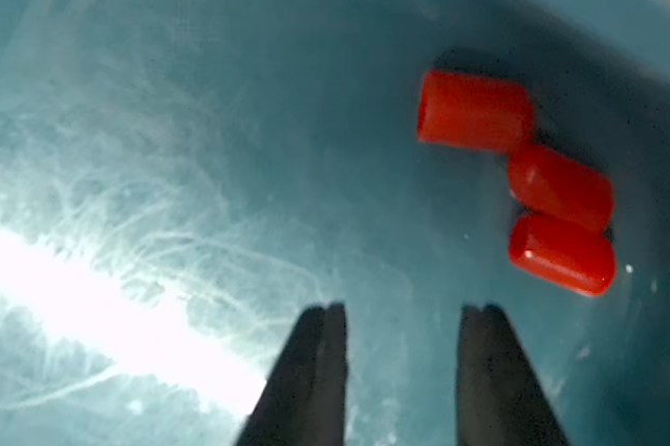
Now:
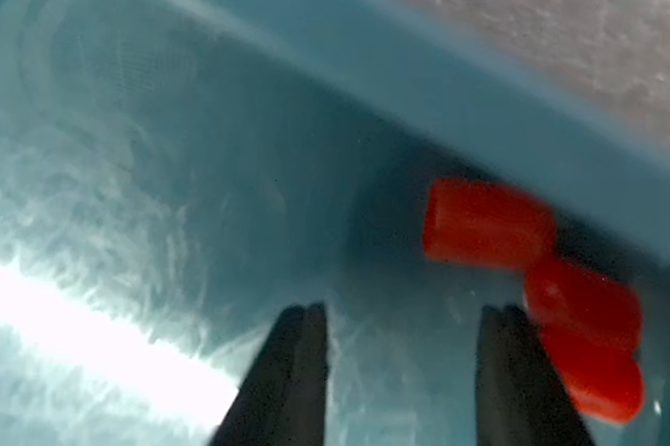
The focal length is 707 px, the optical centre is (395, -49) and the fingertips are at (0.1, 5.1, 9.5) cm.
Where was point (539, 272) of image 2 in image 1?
[521, 157]
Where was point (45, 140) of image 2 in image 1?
[84, 34]
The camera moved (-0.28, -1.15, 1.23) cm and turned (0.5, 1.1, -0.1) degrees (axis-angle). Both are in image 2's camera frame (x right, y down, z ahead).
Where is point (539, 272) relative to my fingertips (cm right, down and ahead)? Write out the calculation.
Same point in image 1: (521, 157)
Lens distortion: small
With the camera's turn undone = (521, 157) rotated by (-0.5, -1.1, 0.1) degrees = (507, 163)
Disparity in y = 163 - 272 = -109 px
Pixels from centre = 163 - (-49) = 212 px
Depth = (focal length * move down - pixels from centre * move ahead) / disparity = (707 * (-1.15) - 212 * 1.23) / (-109) = (-813.05 - 260.76) / (-109) = -1073.81 / (-109) = 9.9 cm
Right of the camera: about 2.0 cm
Down from the camera: about 4.2 cm
From the fingertips = (right, down, depth) - fingertips = (2.0, 4.2, 9.9) - (0.1, 5.1, 9.5) = (1.9, -0.9, 0.4) cm
Would the fingertips close on that exact spot? maybe
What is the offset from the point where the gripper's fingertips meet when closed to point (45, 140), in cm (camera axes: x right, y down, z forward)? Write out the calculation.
Same point in image 1: (84, 34)
Lens distortion: small
With the camera's turn undone = (84, 34) rotated by (-0.5, -1.1, 0.1) degrees = (67, 40)
Disparity in y = 40 - 140 = -100 px
Pixels from centre = 40 - (-49) = 89 px
Depth = (focal length * move down - pixels from centre * move ahead) / disparity = (707 * (-1.15) - 89 * 1.23) / (-100) = (-813.05 - 109.47) / (-100) = -922.52 / (-100) = 9.2 cm
Right of the camera: about -4.6 cm
Down from the camera: about 2.3 cm
From the fingertips = (right, down, depth) - fingertips = (-4.6, 2.3, 9.2) - (0.1, 5.1, 9.5) = (-4.7, -2.8, -0.3) cm
Would the fingertips close on that exact spot? no
